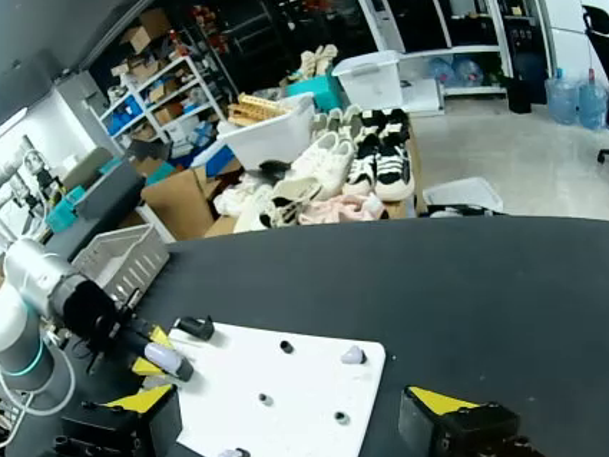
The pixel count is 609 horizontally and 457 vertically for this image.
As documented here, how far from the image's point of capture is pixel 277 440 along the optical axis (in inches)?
8.70

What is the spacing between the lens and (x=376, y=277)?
341mm

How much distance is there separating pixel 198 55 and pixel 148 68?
0.813 meters

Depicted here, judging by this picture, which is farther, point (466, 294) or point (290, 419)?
point (466, 294)

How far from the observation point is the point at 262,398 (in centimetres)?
25.3

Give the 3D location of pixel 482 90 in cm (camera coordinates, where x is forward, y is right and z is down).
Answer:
(229.7, 165.6, -137.2)

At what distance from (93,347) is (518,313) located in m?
0.485

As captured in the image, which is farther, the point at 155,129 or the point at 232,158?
the point at 155,129

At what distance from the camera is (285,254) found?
1.433 ft

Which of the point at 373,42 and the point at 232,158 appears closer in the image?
the point at 232,158

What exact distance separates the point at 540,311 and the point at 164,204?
181.5 cm

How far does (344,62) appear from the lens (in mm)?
1406

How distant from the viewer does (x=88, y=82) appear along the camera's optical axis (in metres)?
3.895

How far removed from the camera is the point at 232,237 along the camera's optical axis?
53.5 centimetres

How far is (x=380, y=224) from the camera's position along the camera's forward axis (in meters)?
0.411

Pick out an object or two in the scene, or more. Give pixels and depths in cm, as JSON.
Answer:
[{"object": "board", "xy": [272, 409], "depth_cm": 24.9}]

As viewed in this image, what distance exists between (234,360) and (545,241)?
15.67 inches

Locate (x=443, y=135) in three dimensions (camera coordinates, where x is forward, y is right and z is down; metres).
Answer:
(2.139, 1.084, -0.770)
